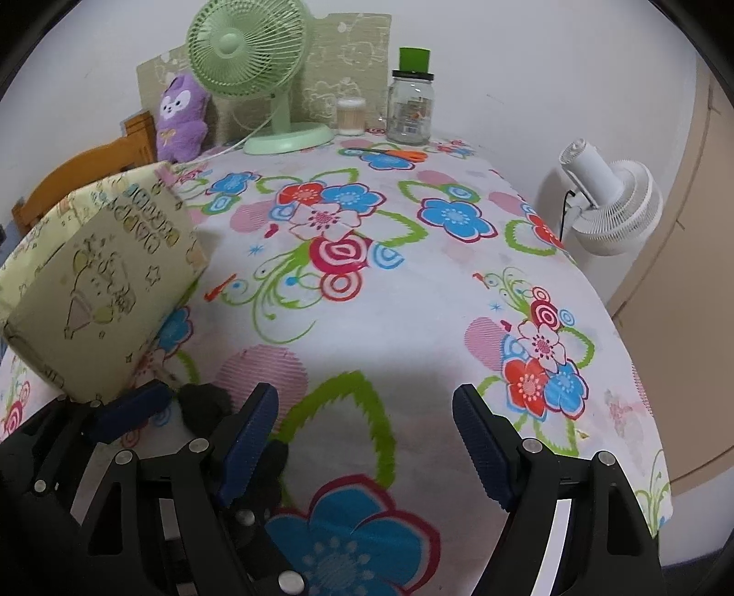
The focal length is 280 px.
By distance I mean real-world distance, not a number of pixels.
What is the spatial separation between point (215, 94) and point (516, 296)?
50.7 centimetres

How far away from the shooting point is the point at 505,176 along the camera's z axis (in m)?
0.595

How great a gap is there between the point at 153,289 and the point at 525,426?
24.0cm

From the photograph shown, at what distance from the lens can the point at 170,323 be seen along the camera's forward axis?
0.168 metres

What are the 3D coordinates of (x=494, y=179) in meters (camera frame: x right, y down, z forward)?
(0.189, -0.197, 0.347)

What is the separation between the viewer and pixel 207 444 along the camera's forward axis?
0.233ft

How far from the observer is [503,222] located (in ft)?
0.856

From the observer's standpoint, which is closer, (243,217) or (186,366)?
(186,366)

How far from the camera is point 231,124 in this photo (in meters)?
0.479

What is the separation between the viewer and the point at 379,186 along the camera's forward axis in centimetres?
30.0

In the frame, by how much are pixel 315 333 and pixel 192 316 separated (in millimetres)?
93

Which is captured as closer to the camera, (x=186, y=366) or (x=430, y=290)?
(x=186, y=366)

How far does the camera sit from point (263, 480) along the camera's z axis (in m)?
0.091

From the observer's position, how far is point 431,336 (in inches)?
6.52

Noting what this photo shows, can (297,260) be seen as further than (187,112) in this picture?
No

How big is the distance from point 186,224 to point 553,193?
84.3 centimetres

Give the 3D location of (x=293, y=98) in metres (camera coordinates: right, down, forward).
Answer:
(-0.151, -0.457, 0.457)
